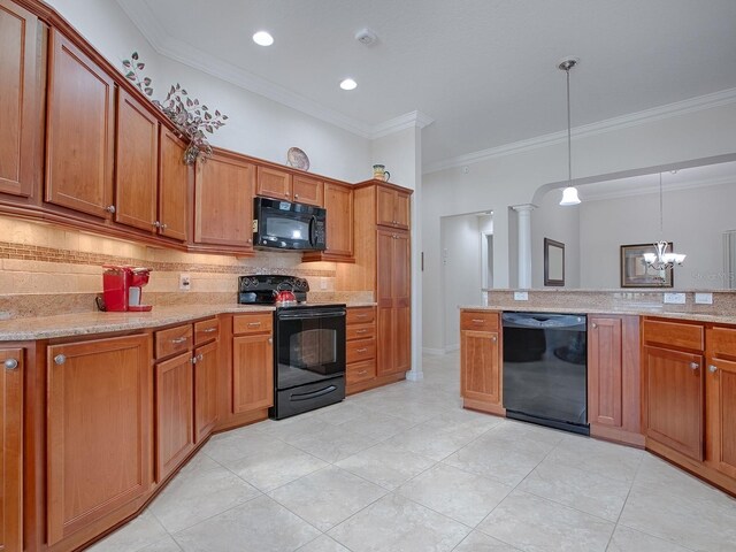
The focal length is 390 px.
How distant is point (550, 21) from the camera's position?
2.88m

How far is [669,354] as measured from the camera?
2.40m

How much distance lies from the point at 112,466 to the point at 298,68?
3361 mm

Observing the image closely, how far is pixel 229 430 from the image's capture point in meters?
2.91

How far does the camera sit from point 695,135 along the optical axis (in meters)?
4.02

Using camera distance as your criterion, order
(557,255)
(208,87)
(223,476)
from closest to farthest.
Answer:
(223,476) < (208,87) < (557,255)

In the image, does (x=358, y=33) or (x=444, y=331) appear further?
(x=444, y=331)

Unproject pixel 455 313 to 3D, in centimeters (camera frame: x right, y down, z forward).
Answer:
(150, 64, 657)

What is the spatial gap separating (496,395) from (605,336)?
98 centimetres

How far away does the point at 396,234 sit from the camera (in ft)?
14.5

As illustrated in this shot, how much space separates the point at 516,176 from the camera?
5289 millimetres

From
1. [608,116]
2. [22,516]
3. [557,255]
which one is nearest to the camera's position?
[22,516]

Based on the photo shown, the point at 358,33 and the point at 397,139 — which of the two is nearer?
the point at 358,33

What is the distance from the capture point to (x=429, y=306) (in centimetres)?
622

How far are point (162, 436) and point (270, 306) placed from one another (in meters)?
1.43

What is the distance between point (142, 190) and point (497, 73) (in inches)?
125

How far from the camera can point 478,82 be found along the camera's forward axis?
3.75 metres

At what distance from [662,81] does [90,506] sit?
522 centimetres

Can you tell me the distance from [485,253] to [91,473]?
22.4 ft

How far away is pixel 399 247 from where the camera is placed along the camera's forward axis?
14.6 feet

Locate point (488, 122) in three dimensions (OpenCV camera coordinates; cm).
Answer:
(145, -185, 464)

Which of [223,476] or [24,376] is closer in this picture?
[24,376]

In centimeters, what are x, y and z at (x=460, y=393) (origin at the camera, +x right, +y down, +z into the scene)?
(87, 110, 361)
